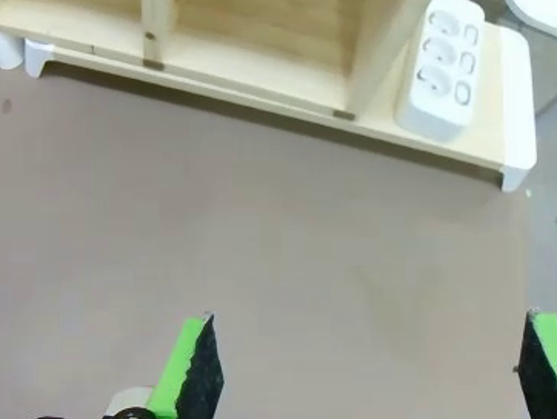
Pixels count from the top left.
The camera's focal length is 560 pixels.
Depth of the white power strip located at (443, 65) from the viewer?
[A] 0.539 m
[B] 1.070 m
[A]
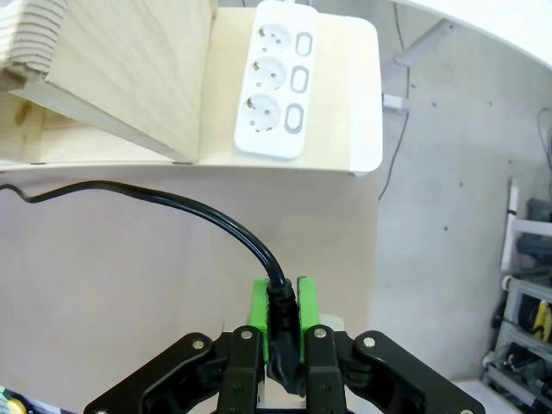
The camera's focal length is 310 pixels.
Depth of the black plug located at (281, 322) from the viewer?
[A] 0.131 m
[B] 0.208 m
[A]
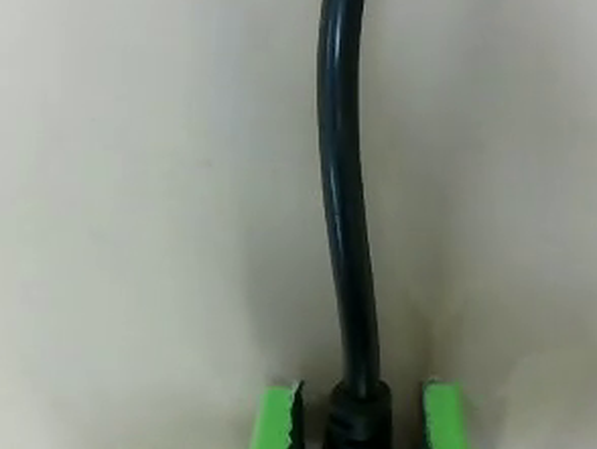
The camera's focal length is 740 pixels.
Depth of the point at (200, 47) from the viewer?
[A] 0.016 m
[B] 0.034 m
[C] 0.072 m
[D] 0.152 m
[D]
